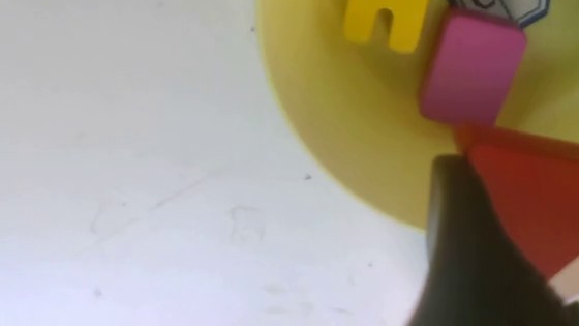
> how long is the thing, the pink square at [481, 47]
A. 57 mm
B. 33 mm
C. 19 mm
B
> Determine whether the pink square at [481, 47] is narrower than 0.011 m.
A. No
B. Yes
A
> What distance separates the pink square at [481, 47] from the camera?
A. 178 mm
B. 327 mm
A
